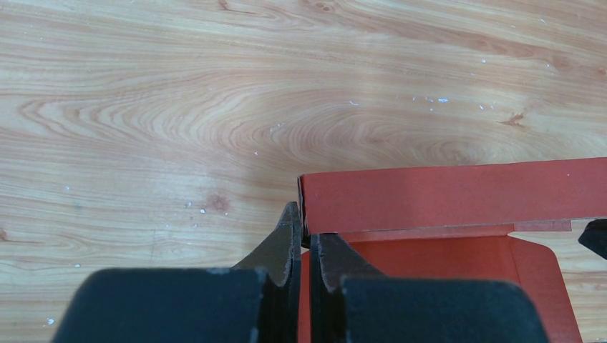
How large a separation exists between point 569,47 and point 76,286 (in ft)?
1.47

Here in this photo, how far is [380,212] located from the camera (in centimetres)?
10.7

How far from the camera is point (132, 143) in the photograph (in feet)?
0.68

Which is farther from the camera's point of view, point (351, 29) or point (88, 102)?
point (351, 29)

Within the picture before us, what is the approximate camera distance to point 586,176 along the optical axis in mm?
110

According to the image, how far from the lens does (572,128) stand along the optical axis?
0.942 feet

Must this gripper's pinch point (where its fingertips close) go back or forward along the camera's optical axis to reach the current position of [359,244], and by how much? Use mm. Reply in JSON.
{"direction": "forward", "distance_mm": 30}

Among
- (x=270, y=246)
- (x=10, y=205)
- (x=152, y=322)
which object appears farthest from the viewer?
(x=10, y=205)

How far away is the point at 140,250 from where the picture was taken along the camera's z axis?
0.687ft

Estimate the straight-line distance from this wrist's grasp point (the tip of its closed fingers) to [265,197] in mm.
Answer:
83

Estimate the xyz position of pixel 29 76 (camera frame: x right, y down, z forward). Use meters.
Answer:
(-0.177, -0.063, 0.194)

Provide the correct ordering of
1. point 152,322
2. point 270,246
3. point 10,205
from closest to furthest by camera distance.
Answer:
1. point 152,322
2. point 270,246
3. point 10,205

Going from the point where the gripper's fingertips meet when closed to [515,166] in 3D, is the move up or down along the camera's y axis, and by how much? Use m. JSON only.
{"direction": "up", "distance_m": 0.020}

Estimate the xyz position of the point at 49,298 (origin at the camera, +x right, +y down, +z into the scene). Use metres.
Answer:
(-0.168, 0.080, 0.198)

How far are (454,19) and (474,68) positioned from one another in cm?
4.5

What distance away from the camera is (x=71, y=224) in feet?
0.66

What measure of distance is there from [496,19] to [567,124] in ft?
0.39

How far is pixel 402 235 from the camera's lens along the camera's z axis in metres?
0.18

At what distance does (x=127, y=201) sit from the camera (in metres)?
0.21

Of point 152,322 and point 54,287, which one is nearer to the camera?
point 152,322

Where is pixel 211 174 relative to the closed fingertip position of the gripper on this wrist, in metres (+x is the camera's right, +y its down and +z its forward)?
(-0.068, -0.018, 0.069)

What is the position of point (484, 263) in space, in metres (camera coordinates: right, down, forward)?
(0.101, 0.051, 0.177)

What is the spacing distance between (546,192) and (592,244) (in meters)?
0.10

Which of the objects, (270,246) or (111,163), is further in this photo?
(111,163)

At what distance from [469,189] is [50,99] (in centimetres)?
24.6

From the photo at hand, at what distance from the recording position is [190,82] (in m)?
0.21

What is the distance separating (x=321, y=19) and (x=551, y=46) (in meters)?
0.22
